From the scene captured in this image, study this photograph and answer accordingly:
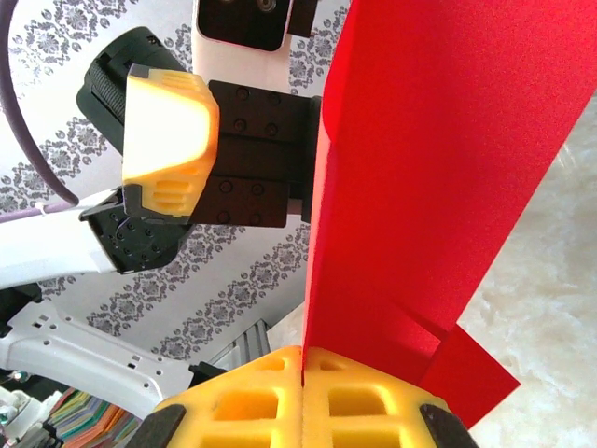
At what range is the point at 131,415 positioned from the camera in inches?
29.38

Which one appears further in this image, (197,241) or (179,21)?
(197,241)

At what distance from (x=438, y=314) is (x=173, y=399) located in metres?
0.068

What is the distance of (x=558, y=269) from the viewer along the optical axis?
16.01 inches

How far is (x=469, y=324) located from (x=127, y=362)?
38.8 cm

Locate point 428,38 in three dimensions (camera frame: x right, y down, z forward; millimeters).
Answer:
(25, -36, 70)

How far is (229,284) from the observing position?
2.412ft

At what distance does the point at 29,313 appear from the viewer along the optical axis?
376mm

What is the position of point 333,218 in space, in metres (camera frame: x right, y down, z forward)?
(0.008, -0.002, 0.086)

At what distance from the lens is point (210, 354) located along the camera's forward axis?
76.6 centimetres

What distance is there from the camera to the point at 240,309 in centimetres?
75.4

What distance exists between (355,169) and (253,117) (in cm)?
11.2

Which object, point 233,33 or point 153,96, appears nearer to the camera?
point 153,96

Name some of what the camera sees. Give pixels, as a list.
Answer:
- red sheet (420,168)

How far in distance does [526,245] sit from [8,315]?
59.4cm

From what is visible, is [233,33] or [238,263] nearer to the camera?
[233,33]

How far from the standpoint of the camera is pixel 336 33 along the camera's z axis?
659 millimetres

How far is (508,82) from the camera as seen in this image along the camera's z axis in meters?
0.072
